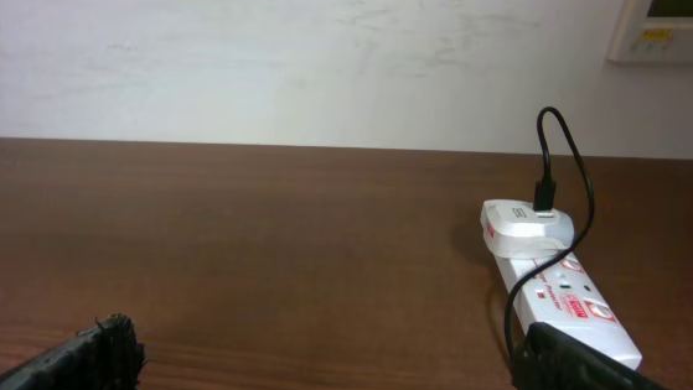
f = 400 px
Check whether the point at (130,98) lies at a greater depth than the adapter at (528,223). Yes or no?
yes

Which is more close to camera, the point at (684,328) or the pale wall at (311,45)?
point at (684,328)

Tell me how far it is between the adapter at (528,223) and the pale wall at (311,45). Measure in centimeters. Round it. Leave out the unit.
37

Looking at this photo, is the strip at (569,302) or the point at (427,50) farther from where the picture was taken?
point at (427,50)

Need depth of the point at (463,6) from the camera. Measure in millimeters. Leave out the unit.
523

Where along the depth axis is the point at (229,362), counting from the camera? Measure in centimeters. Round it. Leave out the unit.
29

